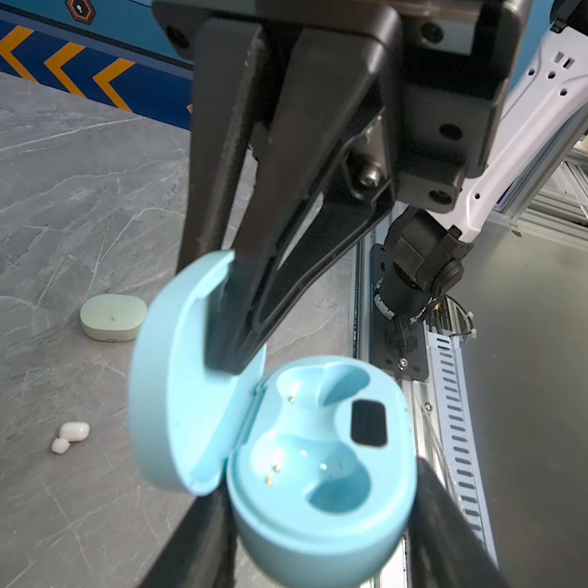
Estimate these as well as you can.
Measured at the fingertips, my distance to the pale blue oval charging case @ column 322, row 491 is 1.3cm.
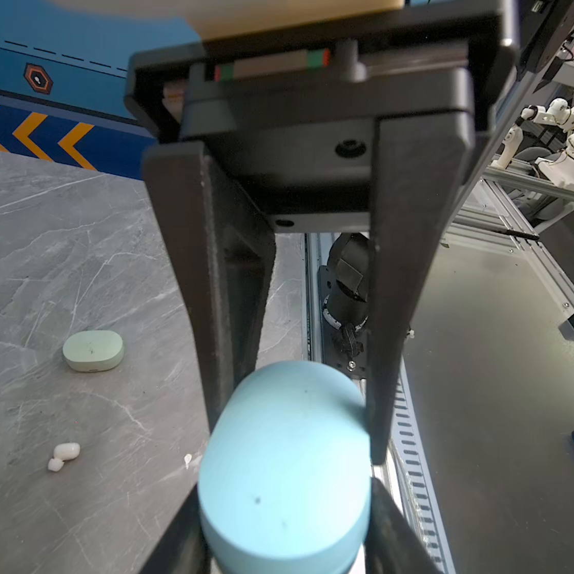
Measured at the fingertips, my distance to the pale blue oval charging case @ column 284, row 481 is 2.2cm.
